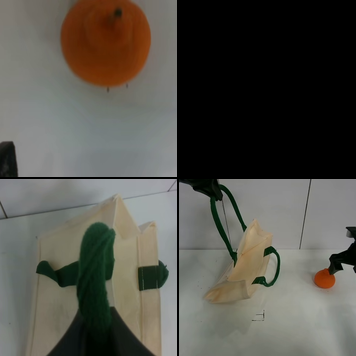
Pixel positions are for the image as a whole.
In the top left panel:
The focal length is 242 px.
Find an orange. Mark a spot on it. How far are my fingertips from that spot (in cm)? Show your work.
Where the fingertips would meet: pixel (101, 156), depth: about 12.0 cm
Orange: pixel (105, 41), depth: about 23.2 cm
Ahead = object depth - fingertip depth = 23.2 - 12.0 = 11.2 cm
Right of the fingertips: about 0.7 cm
Down from the fingertips: about -8.2 cm
Total distance = sqrt(ahead^2 + right^2 + down^2) = sqrt(11.2^2 + 0.7^2 + (-8.2)^2) = 13.9 cm
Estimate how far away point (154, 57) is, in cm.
26.5
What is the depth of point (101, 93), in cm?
26.8
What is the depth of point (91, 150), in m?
0.27
